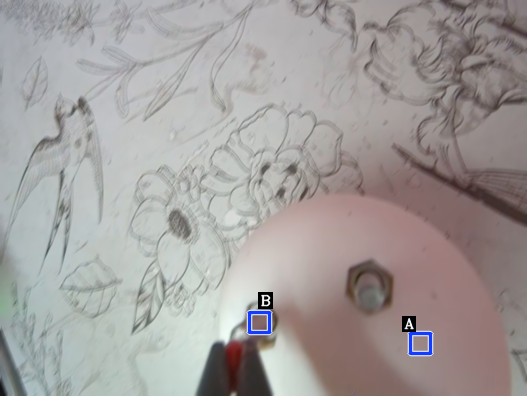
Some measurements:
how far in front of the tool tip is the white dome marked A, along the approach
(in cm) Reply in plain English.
Along the tool axis, the white dome marked A sits beyond the tool tip by 1.2 centimetres.

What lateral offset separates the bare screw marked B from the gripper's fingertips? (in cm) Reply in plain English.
The arm's lateral step to align the jaws with the bare screw marked B is 0.9 centimetres to the right.

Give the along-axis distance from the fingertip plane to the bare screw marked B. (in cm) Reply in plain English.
The bare screw marked B lies ahead of the gripper tips, along the gripper axis, by 2.2 centimetres.

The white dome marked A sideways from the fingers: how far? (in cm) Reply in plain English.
The lateral move that lines the hand up with the white dome marked A is 5.7 centimetres to the right.

